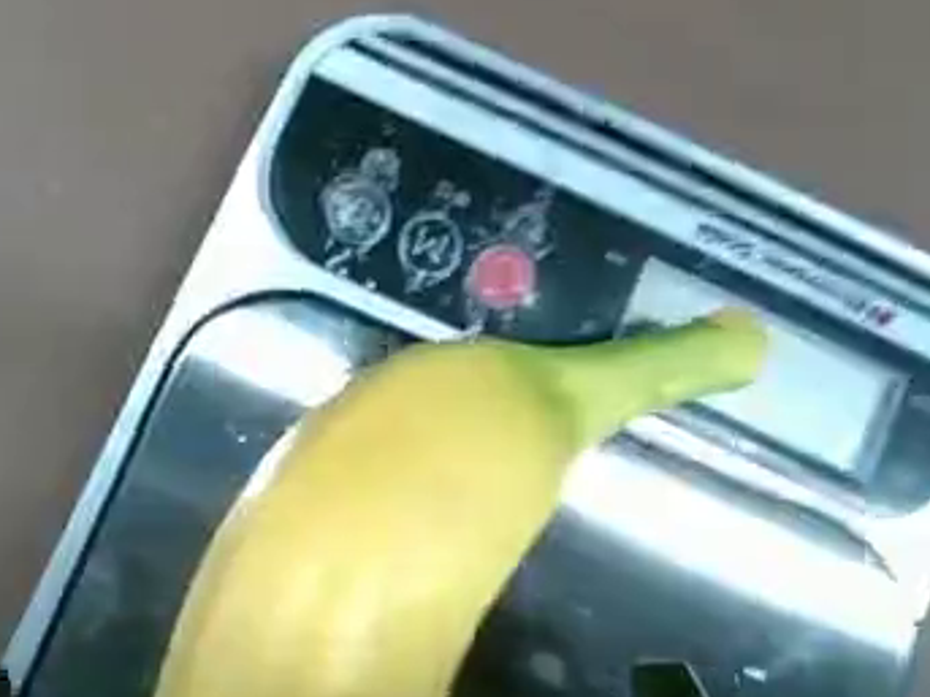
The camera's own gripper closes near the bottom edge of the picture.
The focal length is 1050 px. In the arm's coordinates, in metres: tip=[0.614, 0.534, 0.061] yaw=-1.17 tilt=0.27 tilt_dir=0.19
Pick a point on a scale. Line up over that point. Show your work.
Scale: pixel (660, 302)
Where the gripper would land: (333, 673)
Offset right in the image ≈ 0.061 m
Offset up in the image ≈ 0.060 m
Image right, in the arm's axes = (cos(yaw), sin(yaw)) = (cos(-1.17), sin(-1.17)) = (0.390, -0.921)
Image up, in the arm's axes = (-sin(yaw), cos(yaw)) = (0.921, 0.390)
Move = offset right × image right + offset up × image up = 0.061 × (0.390, -0.921) + 0.060 × (0.921, 0.390) = (0.079, -0.033) m
Target = tip + move = (0.614, 0.534) + (0.079, -0.033) = (0.693, 0.501) m
Distance to move = √(0.079² + (-0.033)²) = 0.086 m
Lined up before the move (within 0.02 m)? 0.086 ≥ 0.02, so no
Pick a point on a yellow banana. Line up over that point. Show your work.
Yellow banana: pixel (364, 603)
Where the gripper would land: (333, 673)
Offset right in the image ≈ 0.004 m
Offset up in the image ≈ 0.012 m
Image right, in the arm's axes = (cos(yaw), sin(yaw)) = (cos(-1.17), sin(-1.17)) = (0.390, -0.921)
Image up, in the arm's axes = (-sin(yaw), cos(yaw)) = (0.921, 0.390)
Move = offset right × image right + offset up × image up = 0.004 × (0.390, -0.921) + 0.012 × (0.921, 0.390) = (0.013, 0.001) m
Target = tip + move = (0.614, 0.534) + (0.013, 0.001) = (0.627, 0.535) m
Distance to move = √(0.013² + 0.001²) = 0.013 m
Lined up before the move (within 0.02 m)? 0.013 < 0.02, so yes
